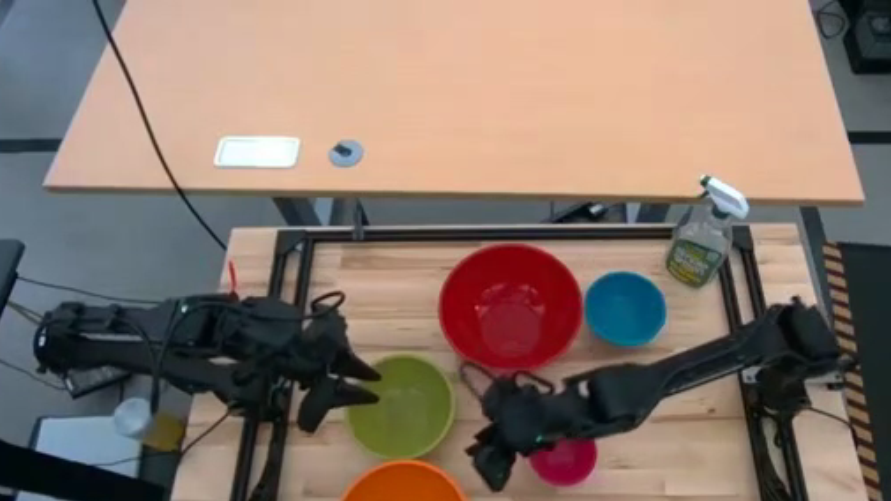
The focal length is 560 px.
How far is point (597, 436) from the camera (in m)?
0.67
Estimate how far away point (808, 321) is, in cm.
68.1
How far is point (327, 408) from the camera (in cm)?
69.3
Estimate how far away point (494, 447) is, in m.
0.73
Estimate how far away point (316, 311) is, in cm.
75.7
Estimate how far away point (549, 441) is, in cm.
73.7
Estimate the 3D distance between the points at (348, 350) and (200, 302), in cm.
19.6
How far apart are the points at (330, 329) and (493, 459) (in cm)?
26.5
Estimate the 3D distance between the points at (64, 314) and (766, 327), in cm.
86.9
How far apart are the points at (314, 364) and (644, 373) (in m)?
0.42
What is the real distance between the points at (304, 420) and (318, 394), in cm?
3.9
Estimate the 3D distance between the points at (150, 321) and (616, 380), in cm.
57.4
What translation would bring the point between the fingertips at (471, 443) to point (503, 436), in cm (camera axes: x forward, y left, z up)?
-7.2, -4.8, 2.6
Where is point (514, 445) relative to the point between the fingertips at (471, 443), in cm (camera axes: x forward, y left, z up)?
-7.8, -6.3, 1.5
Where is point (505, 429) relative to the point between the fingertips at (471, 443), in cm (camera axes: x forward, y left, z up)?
-8.7, -5.1, 3.8
